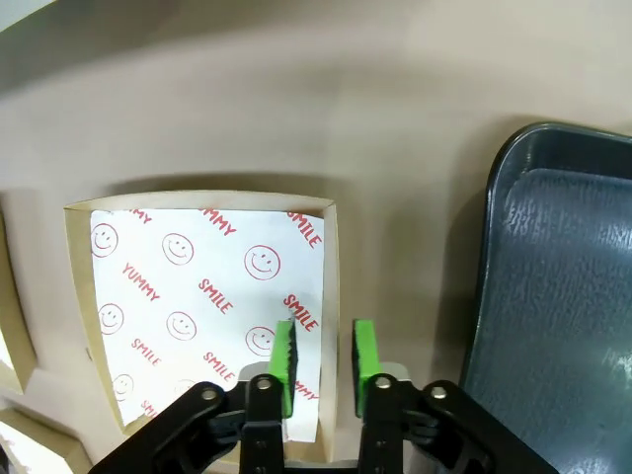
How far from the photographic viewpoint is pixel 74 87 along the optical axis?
0.151m

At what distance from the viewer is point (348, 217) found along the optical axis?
0.520 feet

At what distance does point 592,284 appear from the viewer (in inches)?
5.95

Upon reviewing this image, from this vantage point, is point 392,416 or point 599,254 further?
point 599,254

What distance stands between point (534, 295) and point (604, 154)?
0.078 m

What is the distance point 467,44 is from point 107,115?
17.7 cm

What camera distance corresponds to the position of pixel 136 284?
176 mm

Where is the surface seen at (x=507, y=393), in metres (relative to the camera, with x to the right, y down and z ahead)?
(0.105, 0.083, 0.171)

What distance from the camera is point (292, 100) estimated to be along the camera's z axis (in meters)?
0.146

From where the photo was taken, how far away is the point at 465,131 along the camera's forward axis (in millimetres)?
142

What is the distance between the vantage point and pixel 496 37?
0.129m

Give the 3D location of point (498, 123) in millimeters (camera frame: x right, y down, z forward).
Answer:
(79, -54, 139)

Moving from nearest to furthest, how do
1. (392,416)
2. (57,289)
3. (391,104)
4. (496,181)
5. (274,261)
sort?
1. (392,416)
2. (496,181)
3. (391,104)
4. (274,261)
5. (57,289)

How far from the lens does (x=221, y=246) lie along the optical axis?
0.164 m

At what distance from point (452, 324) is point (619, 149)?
11.9 cm

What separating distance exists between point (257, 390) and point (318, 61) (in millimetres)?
130

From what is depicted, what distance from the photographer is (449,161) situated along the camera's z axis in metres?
0.147

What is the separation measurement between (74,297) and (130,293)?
0.050m

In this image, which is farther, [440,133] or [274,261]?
[274,261]

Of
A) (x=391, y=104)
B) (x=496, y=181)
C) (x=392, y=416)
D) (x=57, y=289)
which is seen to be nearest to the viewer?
(x=392, y=416)

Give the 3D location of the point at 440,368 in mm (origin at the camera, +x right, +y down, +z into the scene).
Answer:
(63, 65, 175)

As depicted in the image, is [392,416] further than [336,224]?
No

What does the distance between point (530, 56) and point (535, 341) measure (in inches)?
5.61
